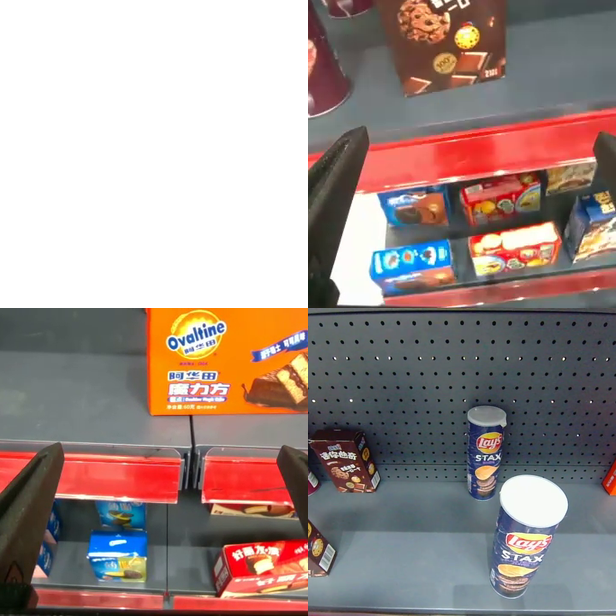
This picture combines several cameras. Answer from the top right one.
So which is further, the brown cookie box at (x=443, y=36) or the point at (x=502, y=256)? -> point at (x=502, y=256)
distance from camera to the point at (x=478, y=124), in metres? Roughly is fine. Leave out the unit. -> 0.22
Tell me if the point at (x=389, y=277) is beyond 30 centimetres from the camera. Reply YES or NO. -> YES
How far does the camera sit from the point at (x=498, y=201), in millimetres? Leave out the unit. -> 504
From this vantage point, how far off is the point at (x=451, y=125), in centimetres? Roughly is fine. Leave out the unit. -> 22
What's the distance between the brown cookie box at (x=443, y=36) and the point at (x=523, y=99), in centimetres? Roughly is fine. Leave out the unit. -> 7
